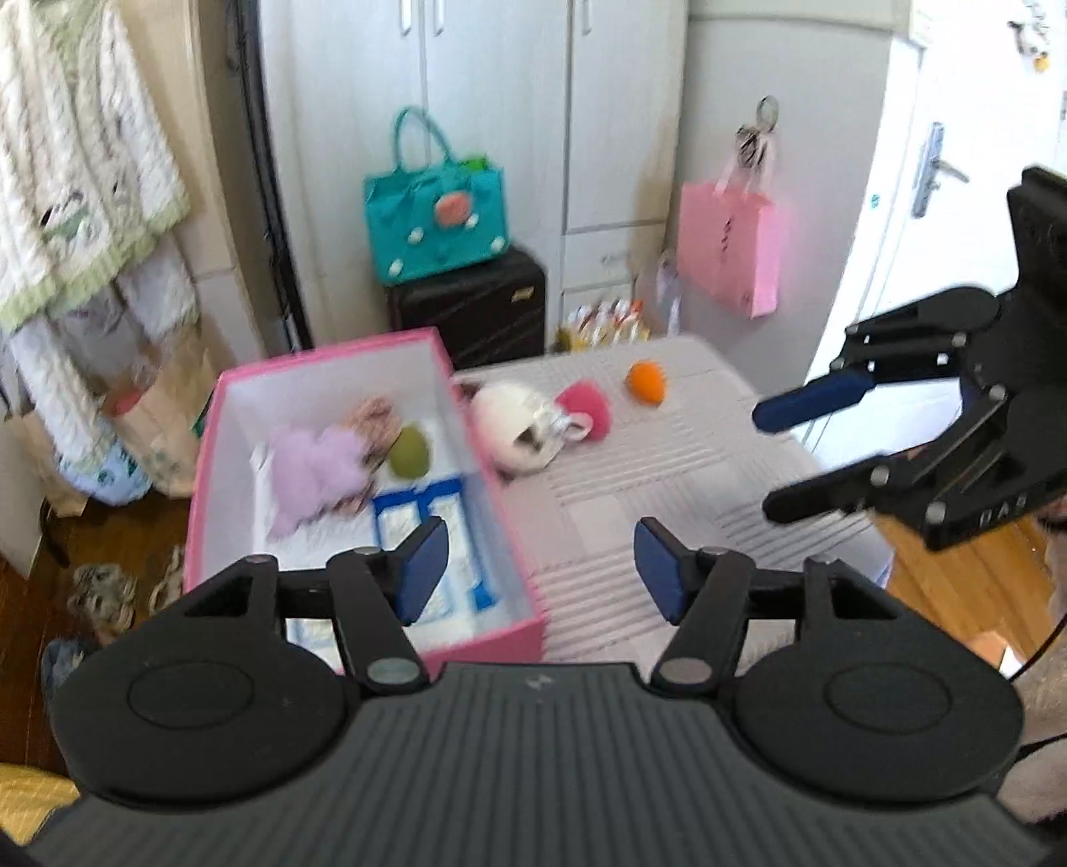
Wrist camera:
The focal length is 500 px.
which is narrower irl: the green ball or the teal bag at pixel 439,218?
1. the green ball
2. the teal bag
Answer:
1
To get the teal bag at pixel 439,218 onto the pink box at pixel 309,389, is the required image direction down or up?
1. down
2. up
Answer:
1
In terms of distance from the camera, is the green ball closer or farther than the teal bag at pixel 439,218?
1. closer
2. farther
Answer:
1
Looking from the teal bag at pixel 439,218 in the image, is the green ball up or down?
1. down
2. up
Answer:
1
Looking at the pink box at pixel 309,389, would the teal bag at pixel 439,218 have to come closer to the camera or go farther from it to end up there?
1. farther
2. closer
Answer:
2
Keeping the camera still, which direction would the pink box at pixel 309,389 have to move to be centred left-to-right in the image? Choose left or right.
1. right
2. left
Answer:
1
